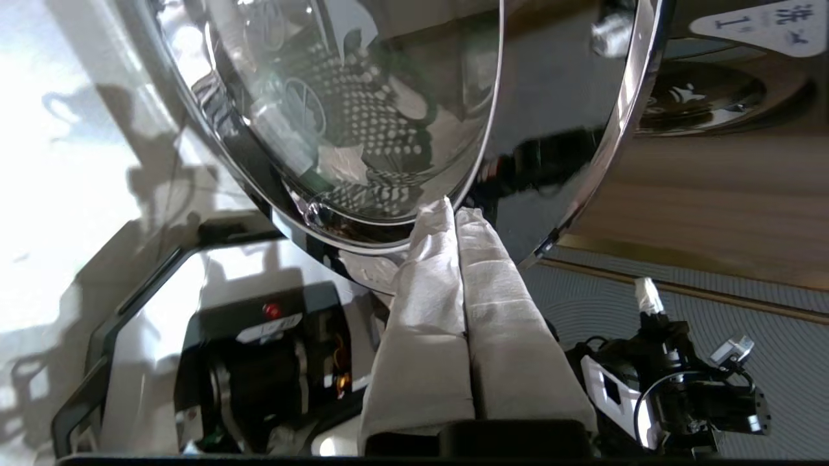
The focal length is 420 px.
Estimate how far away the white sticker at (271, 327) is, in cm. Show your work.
Real span: about 12.1 cm
Edge pixels: (236, 338), (300, 319)
Span in the image = sqrt((300 - 236)^2 + (338 - 319)^2) = 67 px
Distance from the camera = focal length * real span / span in the image = 420 * 12.1 / 67 = 75.9 cm
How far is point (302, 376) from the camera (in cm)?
80.4
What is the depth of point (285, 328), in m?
0.803
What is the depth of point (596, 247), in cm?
113.5
